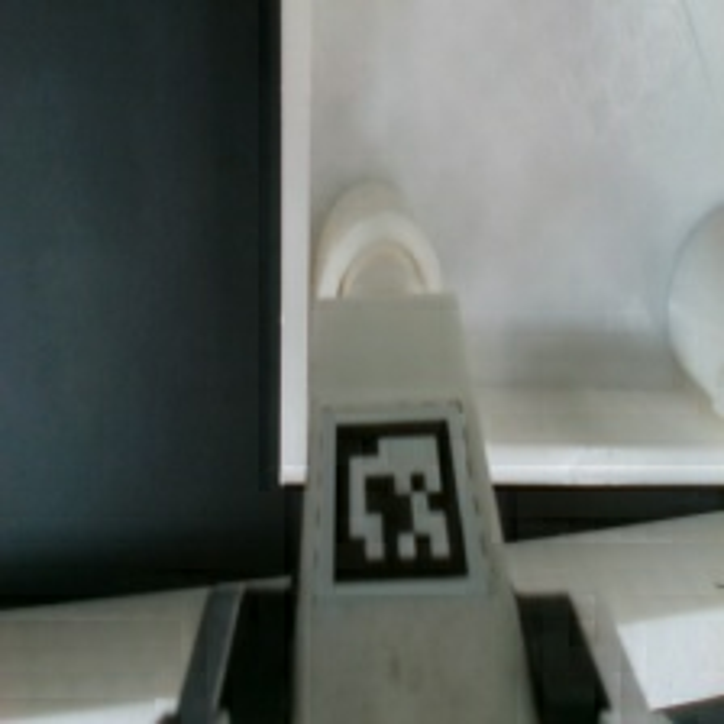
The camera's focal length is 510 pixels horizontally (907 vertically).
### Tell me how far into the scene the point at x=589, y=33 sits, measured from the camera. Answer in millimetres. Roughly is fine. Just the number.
147

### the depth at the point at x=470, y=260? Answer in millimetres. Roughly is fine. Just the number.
157

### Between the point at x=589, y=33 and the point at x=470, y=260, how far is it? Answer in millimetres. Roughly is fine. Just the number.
49

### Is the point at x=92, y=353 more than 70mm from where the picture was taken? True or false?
true

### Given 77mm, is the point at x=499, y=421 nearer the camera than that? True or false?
false

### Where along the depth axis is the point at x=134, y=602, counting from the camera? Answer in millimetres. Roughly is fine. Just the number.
164

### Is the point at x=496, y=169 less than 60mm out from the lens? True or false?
false

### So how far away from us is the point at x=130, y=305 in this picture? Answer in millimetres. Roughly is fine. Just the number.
150

